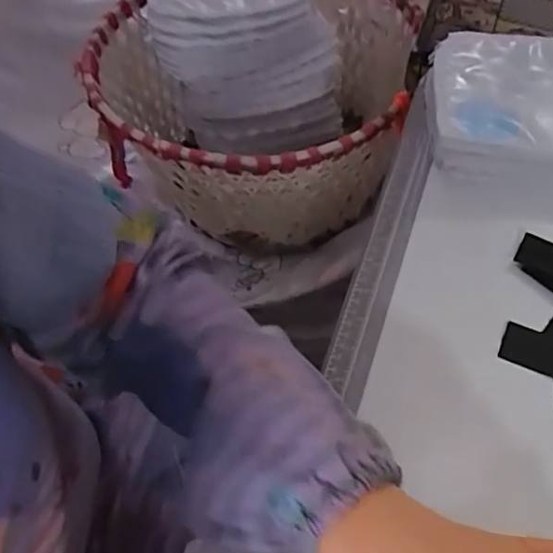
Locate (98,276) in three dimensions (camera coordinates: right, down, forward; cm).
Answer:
(-10.1, 0.0, 34.2)

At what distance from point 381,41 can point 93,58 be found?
390 millimetres

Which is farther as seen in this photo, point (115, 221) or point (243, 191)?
point (243, 191)

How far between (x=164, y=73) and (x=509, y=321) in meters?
0.64

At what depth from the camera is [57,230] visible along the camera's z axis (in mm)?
328

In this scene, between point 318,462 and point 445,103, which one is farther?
point 445,103

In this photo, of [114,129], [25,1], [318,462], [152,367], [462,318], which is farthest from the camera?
[25,1]

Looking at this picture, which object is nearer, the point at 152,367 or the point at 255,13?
the point at 152,367

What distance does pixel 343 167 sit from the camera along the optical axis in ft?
2.15

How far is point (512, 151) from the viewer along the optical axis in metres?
0.45

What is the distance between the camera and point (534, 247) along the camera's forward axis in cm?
43.6

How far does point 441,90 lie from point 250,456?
33.5 cm

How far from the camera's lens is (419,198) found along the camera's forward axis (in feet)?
1.52

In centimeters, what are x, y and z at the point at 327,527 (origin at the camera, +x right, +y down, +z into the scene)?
(2.2, 10.8, 24.6)

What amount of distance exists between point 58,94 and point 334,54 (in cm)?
45.0

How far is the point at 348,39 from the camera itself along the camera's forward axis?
0.86 meters

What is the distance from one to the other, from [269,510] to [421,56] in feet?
1.51

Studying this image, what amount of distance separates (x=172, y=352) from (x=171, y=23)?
538mm

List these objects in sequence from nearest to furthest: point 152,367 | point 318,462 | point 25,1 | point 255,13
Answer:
point 318,462, point 152,367, point 255,13, point 25,1

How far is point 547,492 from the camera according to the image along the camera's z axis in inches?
13.83

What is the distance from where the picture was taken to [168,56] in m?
0.74

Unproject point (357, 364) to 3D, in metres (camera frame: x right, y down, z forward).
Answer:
(0.058, 0.063, 0.410)

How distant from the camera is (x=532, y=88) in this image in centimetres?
47.9
